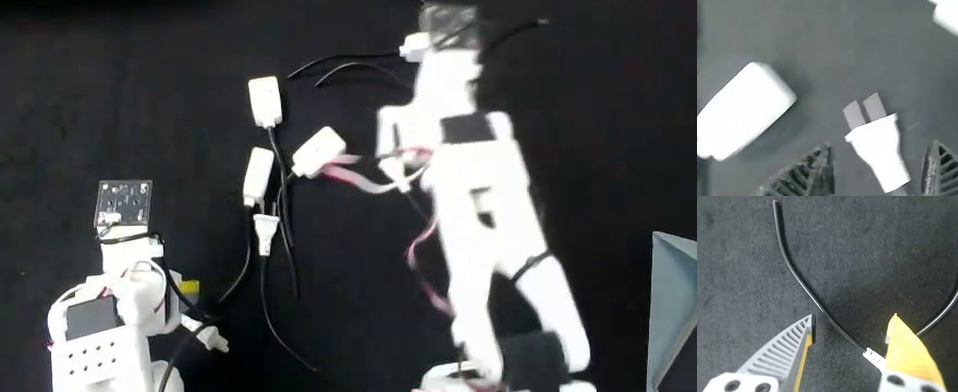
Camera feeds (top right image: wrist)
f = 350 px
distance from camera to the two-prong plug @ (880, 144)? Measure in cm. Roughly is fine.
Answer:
Estimated at 19 cm.
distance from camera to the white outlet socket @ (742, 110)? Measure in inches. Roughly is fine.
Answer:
The white outlet socket @ (742, 110) sits about 7 in away.
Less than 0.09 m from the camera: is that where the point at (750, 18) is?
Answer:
no
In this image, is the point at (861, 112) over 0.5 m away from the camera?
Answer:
no
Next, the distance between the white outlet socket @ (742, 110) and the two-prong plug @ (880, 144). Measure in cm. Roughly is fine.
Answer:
Close to 7 cm.
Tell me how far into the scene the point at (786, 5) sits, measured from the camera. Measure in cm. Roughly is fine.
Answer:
About 21 cm from the camera.
